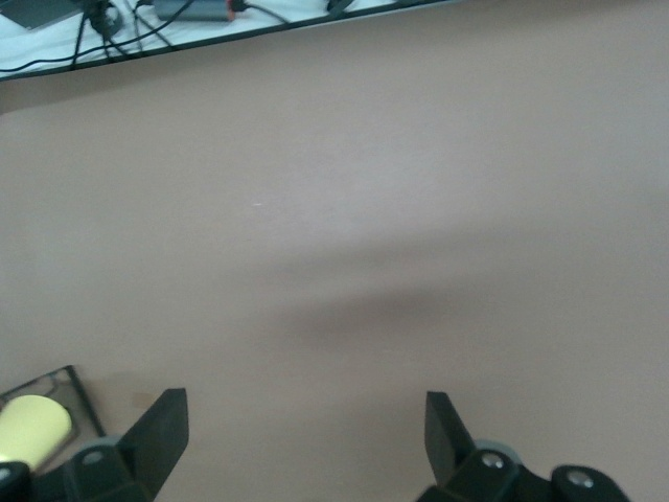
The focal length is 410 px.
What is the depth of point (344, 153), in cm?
52.8
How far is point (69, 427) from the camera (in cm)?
52.2
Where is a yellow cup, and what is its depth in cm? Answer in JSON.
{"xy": [36, 424], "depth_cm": 48.3}
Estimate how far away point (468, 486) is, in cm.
9.4
